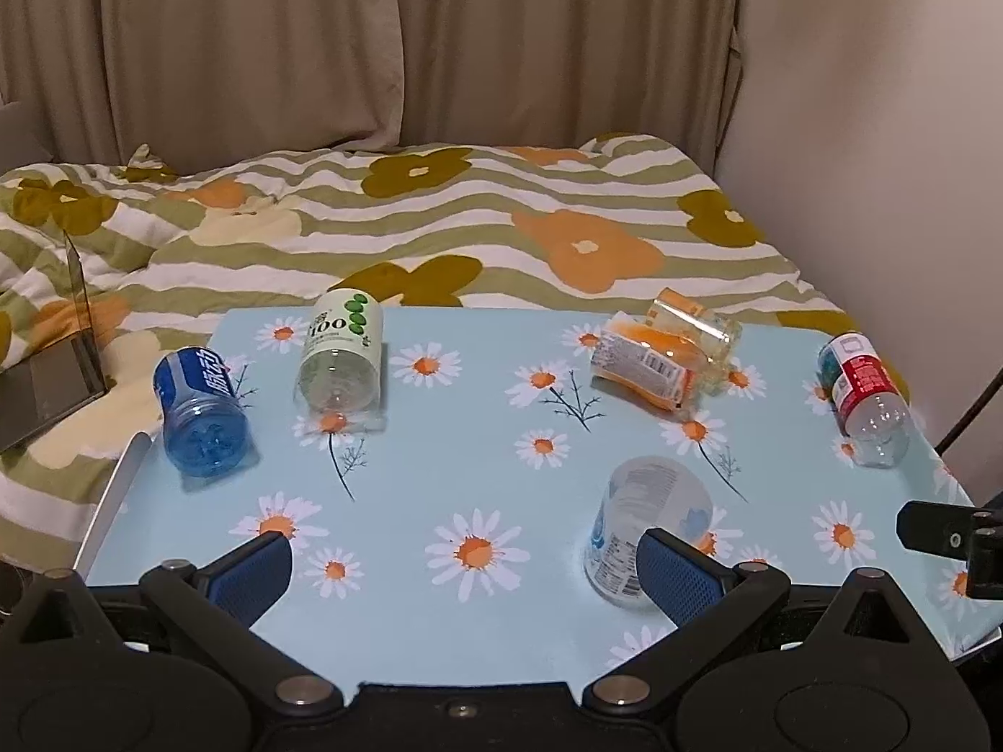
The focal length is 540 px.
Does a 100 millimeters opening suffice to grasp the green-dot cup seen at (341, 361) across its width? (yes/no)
Yes
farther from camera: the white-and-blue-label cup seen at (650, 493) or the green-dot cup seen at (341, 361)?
The green-dot cup
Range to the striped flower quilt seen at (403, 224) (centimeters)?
98.6 centimeters
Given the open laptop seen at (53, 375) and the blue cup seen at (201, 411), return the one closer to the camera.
The blue cup
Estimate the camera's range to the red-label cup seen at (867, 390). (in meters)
0.361 meters
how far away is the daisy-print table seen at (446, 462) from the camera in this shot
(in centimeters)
38.3 centimeters
